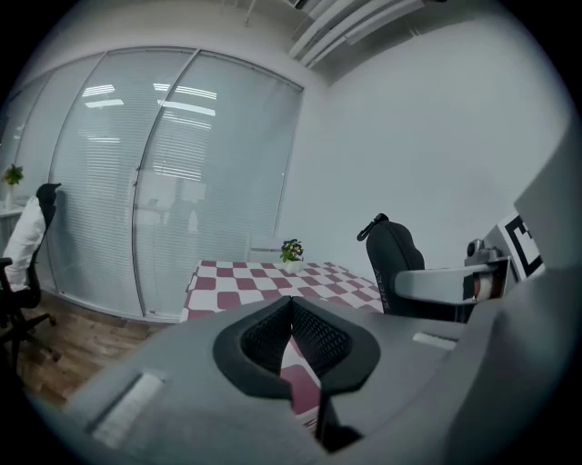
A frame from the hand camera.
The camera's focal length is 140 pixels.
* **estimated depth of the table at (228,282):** 42 centimeters
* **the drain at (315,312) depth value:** no drain in view
